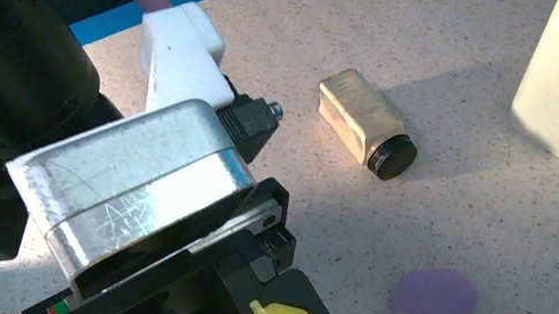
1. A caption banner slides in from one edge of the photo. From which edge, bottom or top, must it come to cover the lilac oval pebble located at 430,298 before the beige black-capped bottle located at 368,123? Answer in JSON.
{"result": "bottom"}
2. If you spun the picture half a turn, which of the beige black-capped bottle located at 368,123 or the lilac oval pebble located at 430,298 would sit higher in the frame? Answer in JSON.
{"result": "the lilac oval pebble"}
